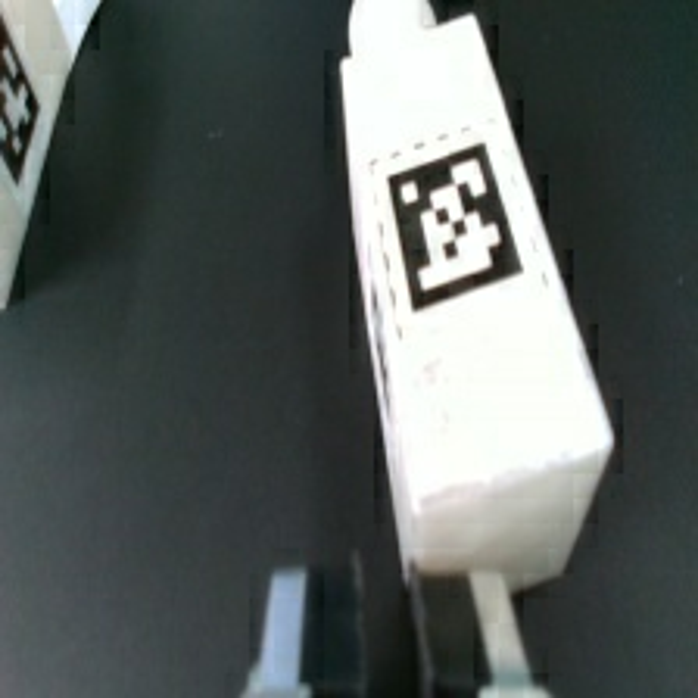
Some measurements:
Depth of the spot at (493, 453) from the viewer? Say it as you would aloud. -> seven centimetres
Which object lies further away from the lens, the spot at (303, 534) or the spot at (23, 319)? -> the spot at (23, 319)
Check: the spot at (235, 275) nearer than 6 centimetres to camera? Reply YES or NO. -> NO
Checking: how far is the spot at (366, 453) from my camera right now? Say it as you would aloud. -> eleven centimetres
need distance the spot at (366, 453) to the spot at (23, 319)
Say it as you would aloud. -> nine centimetres
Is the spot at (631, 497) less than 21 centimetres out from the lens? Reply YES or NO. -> YES
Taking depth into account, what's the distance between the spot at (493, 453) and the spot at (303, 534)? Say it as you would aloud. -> five centimetres
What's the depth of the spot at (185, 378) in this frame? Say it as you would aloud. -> twelve centimetres
